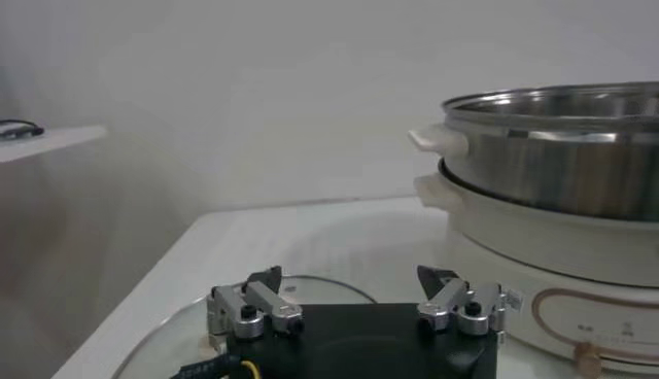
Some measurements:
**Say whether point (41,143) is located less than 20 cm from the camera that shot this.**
No.

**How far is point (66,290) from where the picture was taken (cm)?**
Estimated at 81.4 cm.

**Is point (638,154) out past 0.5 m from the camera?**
No.

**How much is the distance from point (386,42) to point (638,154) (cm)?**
Roughly 48.9 cm in a straight line.

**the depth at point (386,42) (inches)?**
I'd estimate 24.6 in.

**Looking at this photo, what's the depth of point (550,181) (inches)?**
Point (550,181) sits about 10.0 in away.

